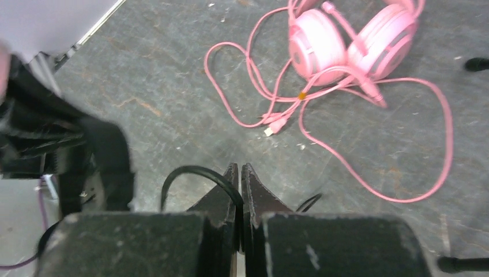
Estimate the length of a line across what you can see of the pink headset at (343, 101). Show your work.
Actual span: about 33.4 cm
Opposite edges: (223, 101), (447, 101)
Span in the image = 447 - 223 = 224 px
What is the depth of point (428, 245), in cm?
32.3
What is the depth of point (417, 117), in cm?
35.1
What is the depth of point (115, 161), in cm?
20.0
